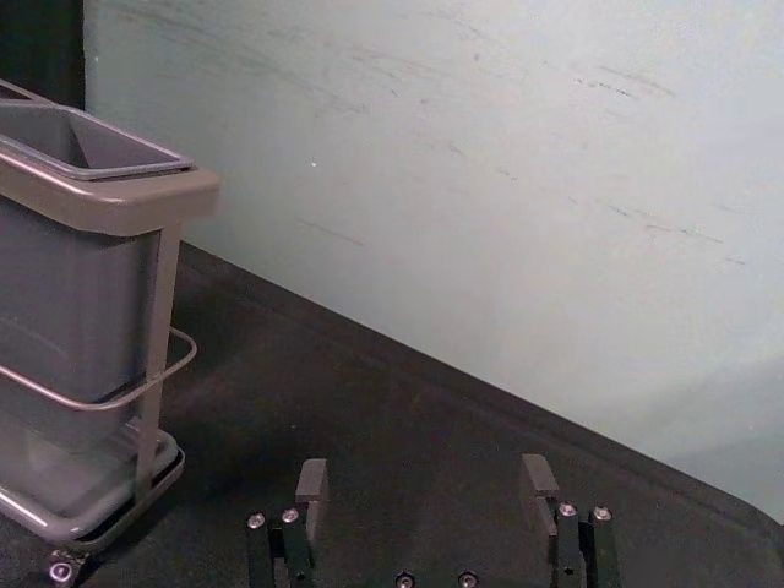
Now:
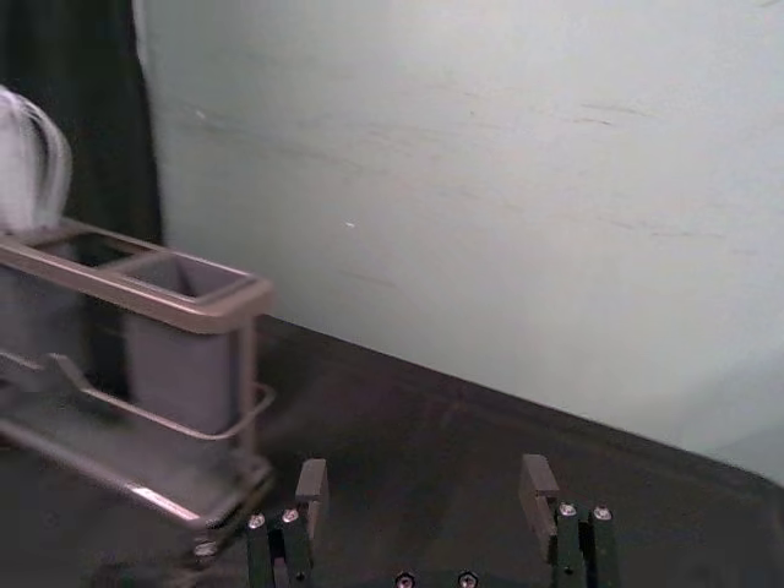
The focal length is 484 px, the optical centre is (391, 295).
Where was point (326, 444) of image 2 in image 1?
[264, 419]
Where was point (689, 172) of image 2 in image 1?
[700, 163]
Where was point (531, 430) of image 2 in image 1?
[513, 429]
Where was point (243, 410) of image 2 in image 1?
[148, 366]
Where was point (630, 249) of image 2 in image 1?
[620, 239]
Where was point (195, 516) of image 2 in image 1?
[54, 519]
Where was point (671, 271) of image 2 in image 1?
[659, 269]
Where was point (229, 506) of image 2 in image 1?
[111, 505]
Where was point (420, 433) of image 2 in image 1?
[384, 418]
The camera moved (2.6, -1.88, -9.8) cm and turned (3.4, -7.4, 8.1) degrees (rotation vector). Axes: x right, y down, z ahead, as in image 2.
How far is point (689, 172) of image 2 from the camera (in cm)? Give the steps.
In image 1: (700, 163)
Lens distortion: small
Corrected for the turn = (700, 163) rotated by (-3.4, 7.4, -8.1) degrees = (767, 133)
Shift in x = 767 − 689 = 78 px
Pixels from centre = 767 − 391 = 376 px
Depth = (focal length × move right − pixels from centre × move ahead) ÷ shift = (484 × 2.6 − 376 × (-9.8)) ÷ 78 = (1258.4 − (-3684.8)) ÷ 78 = 4943.2 ÷ 78 = 63.4 cm
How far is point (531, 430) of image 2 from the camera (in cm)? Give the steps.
In image 1: (513, 429)
Lens distortion: small
Corrected for the turn = (513, 429) rotated by (-3.4, 7.4, -8.1) degrees = (606, 443)
Shift in x = 606 − 531 = 75 px
Pixels from centre = 606 − 391 = 215 px
Depth = (focal length × move right − pixels from centre × move ahead) ÷ shift = (484 × 2.6 − 215 × (-9.8)) ÷ 75 = (1258.4 − (-2107)) ÷ 75 = 3365.4 ÷ 75 = 44.9 cm
